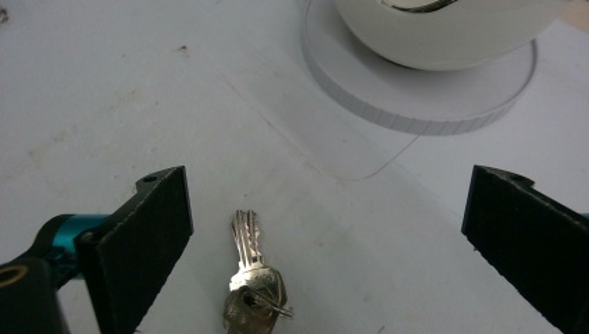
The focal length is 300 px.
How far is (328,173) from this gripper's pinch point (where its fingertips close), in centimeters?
7.0

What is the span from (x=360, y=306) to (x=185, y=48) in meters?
0.21

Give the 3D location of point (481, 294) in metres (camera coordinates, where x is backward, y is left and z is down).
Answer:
(-0.153, -0.095, 0.065)

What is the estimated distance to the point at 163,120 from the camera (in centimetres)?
19.7

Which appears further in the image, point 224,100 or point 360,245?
point 224,100

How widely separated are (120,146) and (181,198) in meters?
0.12

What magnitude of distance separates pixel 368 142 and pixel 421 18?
7.5 centimetres

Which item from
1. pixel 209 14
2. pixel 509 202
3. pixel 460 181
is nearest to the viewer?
pixel 509 202

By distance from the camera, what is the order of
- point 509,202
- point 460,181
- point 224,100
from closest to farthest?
point 509,202, point 460,181, point 224,100

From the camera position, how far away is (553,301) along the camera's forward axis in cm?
6.8

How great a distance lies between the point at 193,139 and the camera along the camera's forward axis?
0.19 metres

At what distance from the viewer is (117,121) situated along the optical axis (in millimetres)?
196

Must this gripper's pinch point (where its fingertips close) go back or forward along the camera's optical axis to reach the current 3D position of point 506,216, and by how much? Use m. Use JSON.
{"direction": "back", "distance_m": 0.033}

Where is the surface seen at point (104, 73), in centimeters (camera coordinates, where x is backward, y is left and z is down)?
(-21.5, 13.6, -6.7)

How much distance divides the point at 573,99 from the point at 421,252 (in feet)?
0.54

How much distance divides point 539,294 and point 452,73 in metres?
0.16

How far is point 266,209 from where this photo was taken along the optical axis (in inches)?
6.73

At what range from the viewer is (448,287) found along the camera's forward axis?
154 millimetres

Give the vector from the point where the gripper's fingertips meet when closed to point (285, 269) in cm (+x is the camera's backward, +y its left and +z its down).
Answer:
(-4.4, 1.3, 4.7)

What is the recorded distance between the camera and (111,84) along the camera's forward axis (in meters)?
0.21

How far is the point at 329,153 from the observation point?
187 millimetres

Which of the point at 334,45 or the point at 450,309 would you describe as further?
the point at 334,45

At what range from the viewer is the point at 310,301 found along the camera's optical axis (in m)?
0.15

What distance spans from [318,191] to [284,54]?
11.1 centimetres

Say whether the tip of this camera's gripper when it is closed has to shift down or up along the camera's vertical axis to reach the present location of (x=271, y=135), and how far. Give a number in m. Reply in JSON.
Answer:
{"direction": "up", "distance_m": 0.026}

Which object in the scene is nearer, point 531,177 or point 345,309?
point 345,309

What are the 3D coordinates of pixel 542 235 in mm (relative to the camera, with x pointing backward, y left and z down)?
(-70, -58, 16)
